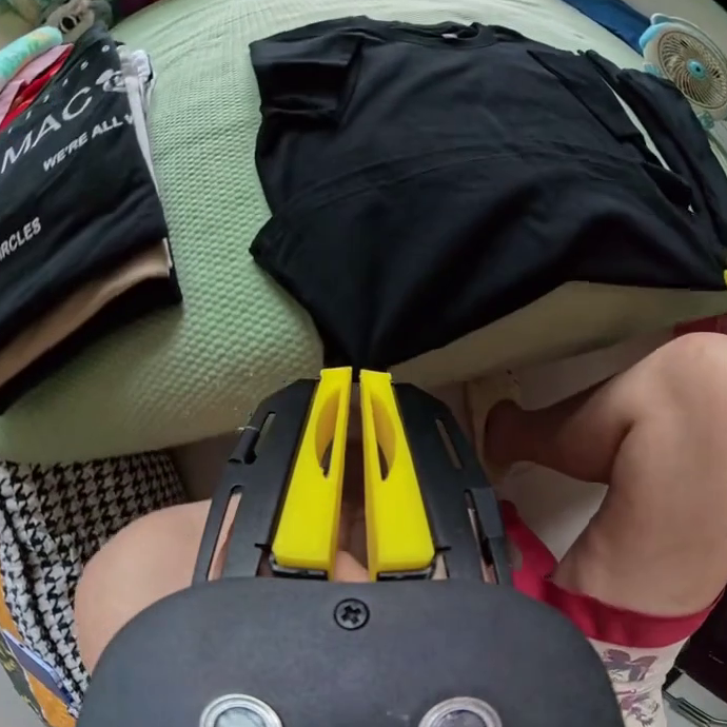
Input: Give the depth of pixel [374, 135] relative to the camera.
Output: 9.5 inches
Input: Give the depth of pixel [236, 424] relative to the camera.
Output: 10.6 inches
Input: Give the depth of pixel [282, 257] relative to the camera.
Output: 8.9 inches
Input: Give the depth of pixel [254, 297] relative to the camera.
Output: 9.3 inches
